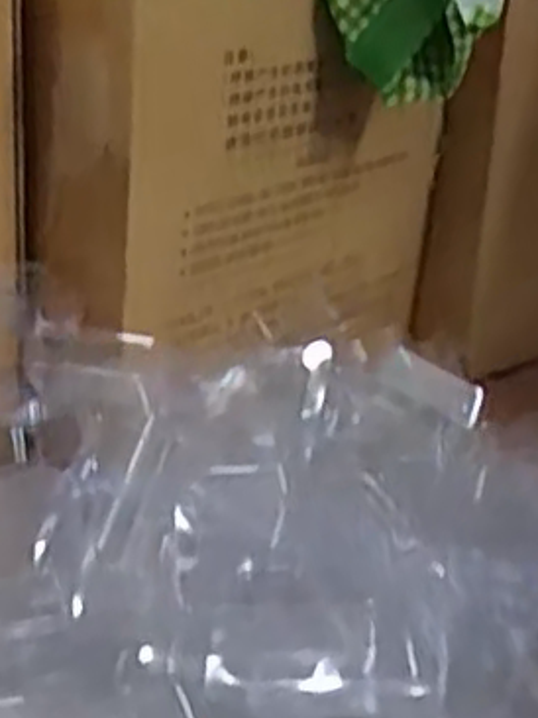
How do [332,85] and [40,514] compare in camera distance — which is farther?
[332,85]

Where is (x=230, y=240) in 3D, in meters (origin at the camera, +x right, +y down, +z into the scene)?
(-0.021, -0.066, 0.653)

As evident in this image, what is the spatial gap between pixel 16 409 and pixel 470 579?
0.828ft

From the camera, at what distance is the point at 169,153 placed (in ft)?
1.952

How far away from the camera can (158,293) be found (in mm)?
628

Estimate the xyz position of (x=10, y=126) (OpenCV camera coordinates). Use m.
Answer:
(-0.128, -0.115, 0.583)

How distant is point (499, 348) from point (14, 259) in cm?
39.0

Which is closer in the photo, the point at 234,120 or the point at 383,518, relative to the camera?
the point at 383,518

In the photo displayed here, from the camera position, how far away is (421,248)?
2.707ft

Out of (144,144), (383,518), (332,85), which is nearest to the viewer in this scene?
(383,518)

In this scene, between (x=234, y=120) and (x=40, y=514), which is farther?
(x=234, y=120)

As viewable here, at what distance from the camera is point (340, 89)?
2.236 ft

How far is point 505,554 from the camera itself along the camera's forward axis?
0.492 metres

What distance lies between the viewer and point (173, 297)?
2.095 ft

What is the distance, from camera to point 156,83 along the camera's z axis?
573 millimetres

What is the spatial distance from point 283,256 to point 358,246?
82 millimetres

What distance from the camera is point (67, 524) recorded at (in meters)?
0.507

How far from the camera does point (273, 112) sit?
2.104 ft

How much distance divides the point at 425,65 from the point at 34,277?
0.246m

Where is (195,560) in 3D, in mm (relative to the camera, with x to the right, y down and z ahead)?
(-30, 82, 491)

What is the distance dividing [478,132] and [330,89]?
0.147m

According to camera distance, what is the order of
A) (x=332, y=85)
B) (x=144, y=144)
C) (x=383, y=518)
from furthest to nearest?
(x=332, y=85) > (x=144, y=144) > (x=383, y=518)

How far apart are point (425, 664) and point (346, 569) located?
0.154 ft
